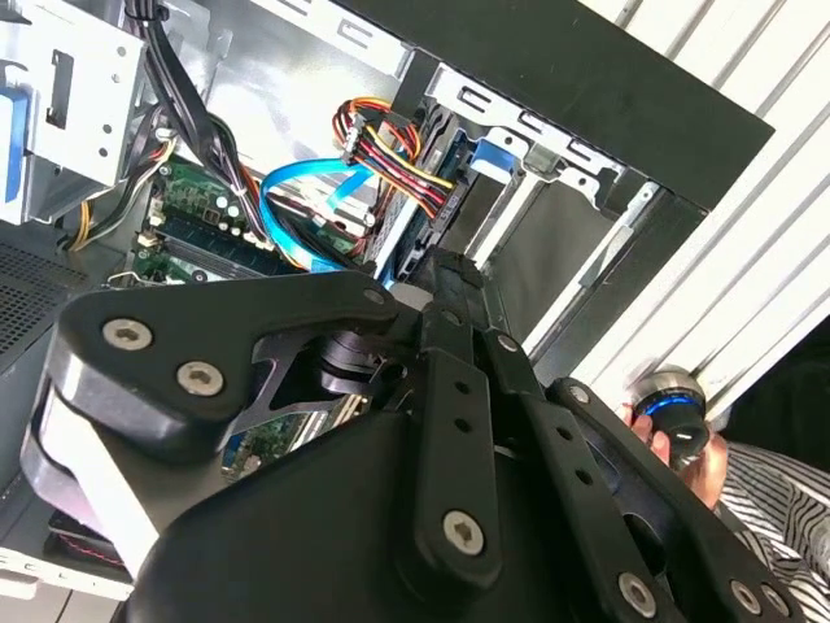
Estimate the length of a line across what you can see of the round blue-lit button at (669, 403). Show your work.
Physical size ≈ 7.5 cm
Edge pixels: (650, 376), (702, 449)
Size in the image = √((702 - 650)² + (449 - 376)²) = 90 px
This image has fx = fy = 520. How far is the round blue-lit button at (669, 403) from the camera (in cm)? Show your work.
Distance from the camera = focal length × physical size / size in the image = 520 × 7.5 / 90 = 43.3 cm
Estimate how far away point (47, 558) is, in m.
0.340
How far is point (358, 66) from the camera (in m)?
0.334
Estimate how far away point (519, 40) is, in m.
0.169
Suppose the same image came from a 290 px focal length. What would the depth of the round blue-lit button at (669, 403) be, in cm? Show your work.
Distance from the camera = focal length × physical size / size in the image = 290 × 7.5 / 90 = 24.2 cm
